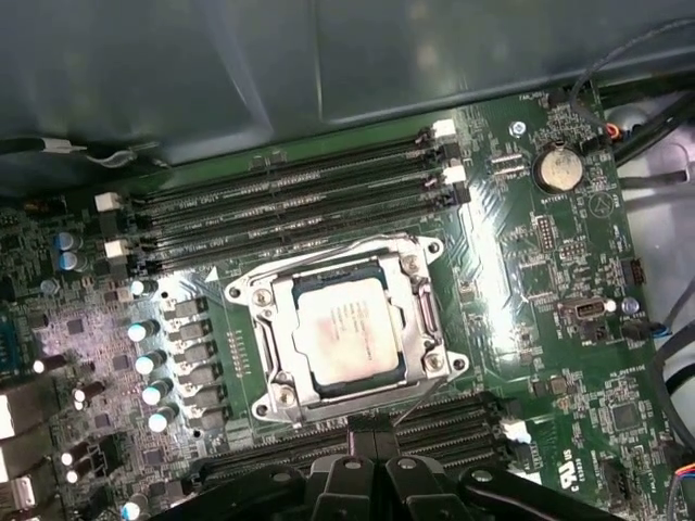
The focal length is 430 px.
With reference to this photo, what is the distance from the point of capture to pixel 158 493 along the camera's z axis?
19.7cm

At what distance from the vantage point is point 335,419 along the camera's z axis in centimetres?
19.9

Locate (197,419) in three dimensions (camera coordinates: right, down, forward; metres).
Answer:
(-0.068, 0.071, 0.196)

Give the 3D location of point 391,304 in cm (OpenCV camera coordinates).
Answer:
(2.1, 1.8, 19.4)

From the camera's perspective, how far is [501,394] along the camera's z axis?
20.3 cm

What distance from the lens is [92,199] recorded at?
196mm

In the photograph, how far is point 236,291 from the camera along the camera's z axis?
0.199m

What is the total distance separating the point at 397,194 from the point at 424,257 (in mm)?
31

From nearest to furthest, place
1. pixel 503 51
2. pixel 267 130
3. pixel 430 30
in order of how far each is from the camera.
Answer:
pixel 430 30 → pixel 503 51 → pixel 267 130

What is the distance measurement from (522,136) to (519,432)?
0.444 ft

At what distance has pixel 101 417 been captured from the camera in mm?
195

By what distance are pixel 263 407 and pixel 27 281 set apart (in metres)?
0.122

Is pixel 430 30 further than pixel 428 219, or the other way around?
pixel 428 219

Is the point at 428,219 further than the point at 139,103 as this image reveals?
Yes

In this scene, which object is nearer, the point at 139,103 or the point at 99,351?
the point at 139,103

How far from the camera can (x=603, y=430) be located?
0.205 m

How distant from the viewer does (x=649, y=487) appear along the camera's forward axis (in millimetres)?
206

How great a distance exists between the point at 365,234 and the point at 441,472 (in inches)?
4.40

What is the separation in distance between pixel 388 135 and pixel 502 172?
0.057 metres

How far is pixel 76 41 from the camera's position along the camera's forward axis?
10.2 cm

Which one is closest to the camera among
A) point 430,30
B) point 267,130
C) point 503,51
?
point 430,30

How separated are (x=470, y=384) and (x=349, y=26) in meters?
0.159

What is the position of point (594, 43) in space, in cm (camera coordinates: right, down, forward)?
(9.9, -8.8, 16.9)
